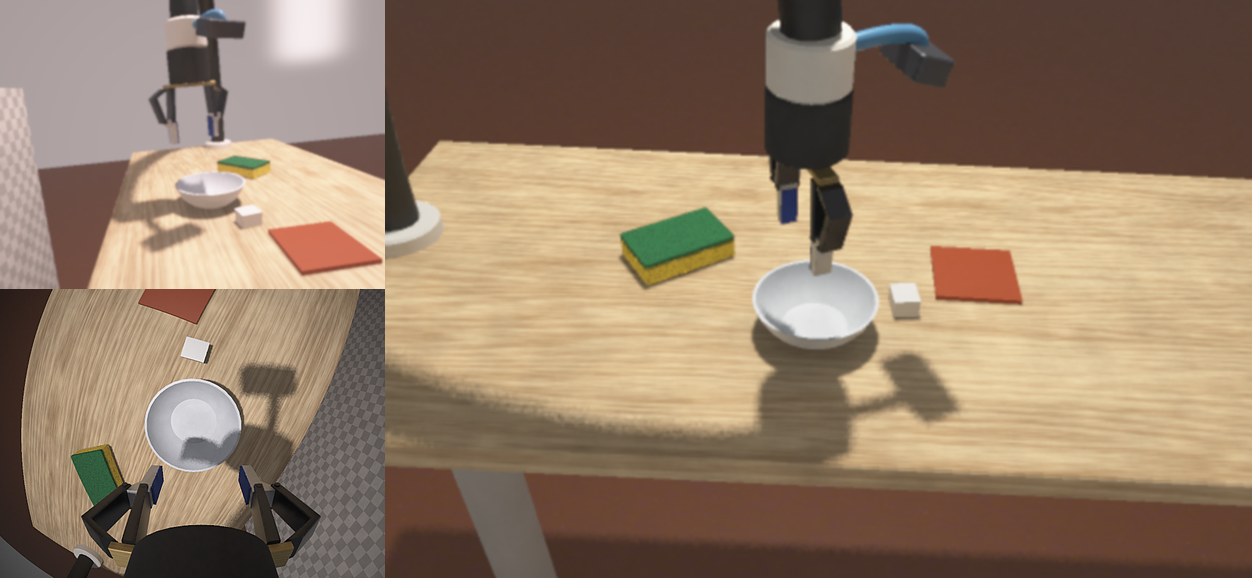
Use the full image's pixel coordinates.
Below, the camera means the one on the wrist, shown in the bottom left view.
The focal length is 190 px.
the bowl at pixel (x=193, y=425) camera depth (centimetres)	27.6
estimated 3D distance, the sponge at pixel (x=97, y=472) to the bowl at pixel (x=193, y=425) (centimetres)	17.7
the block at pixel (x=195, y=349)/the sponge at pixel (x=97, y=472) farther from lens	sponge
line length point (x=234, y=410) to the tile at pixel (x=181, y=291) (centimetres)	18.7
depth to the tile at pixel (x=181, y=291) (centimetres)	21.4
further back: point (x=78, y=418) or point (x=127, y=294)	point (x=78, y=418)
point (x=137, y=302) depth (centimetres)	22.7
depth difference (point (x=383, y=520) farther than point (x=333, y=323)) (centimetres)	4.1
